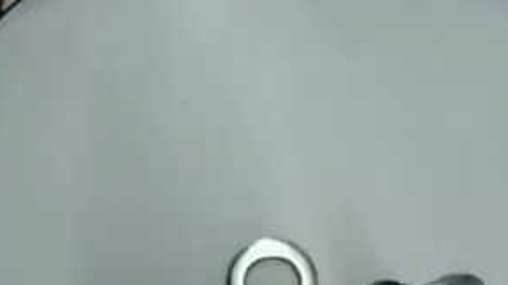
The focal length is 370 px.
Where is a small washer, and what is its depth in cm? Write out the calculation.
Position in the image: (266, 248)
Edges: (229, 283), (315, 283)
Apparent size = 315 - 229 = 86 px
True size: about 3.4 cm
Distance from the camera = focal length * true size / apparent size = 370 * 3.4 / 86 = 14.6 cm
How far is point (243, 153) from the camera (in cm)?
17.0
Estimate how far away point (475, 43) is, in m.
0.197
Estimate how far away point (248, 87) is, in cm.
18.7
